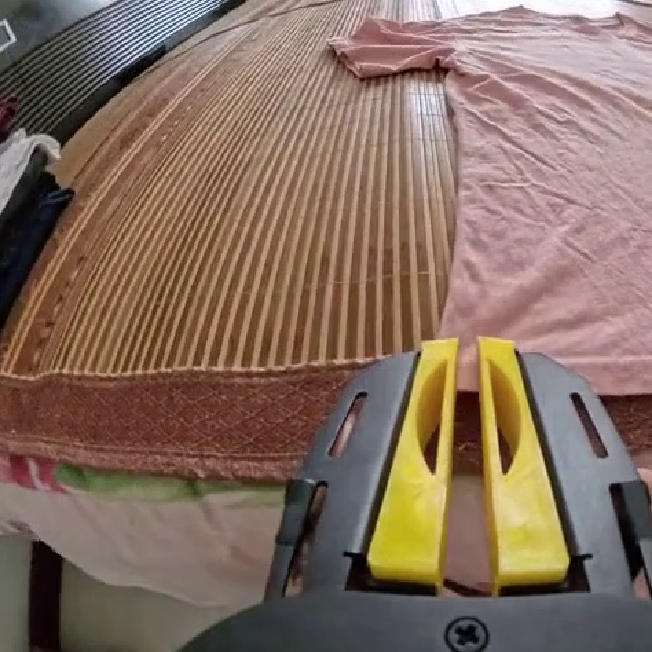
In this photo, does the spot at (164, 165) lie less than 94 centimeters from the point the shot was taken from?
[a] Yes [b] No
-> a
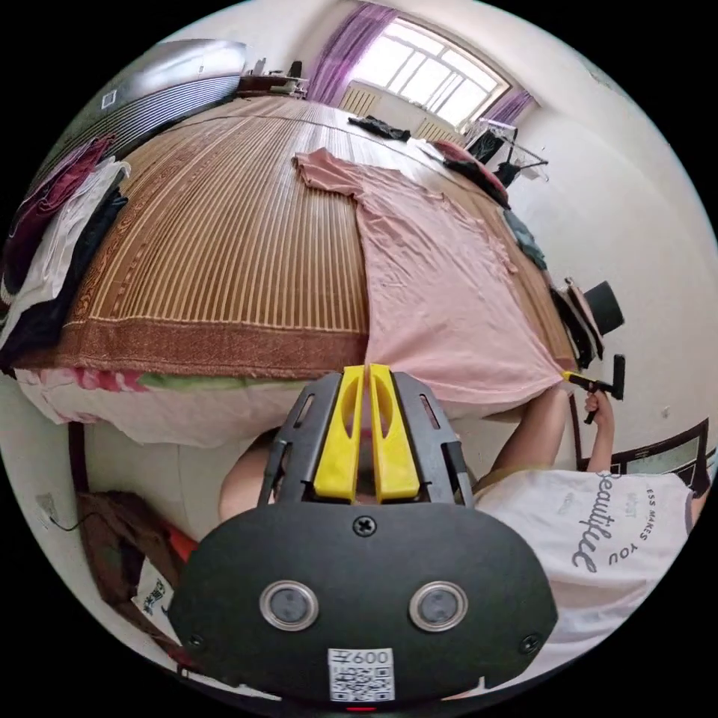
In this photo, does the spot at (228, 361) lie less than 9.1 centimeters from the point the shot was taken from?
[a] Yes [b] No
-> b
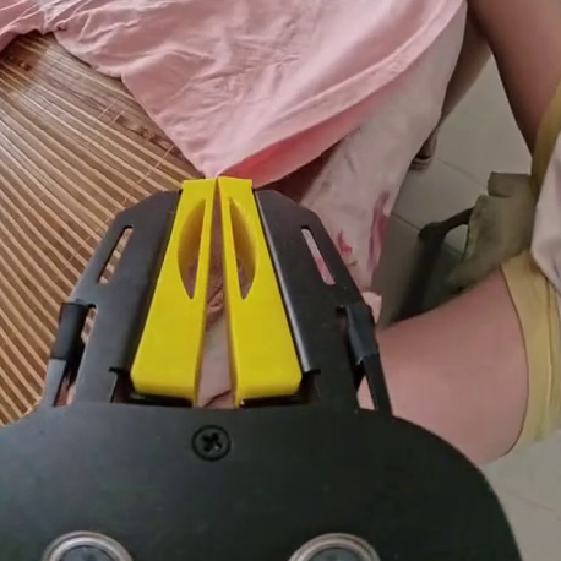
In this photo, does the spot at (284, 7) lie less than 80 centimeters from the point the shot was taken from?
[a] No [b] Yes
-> b
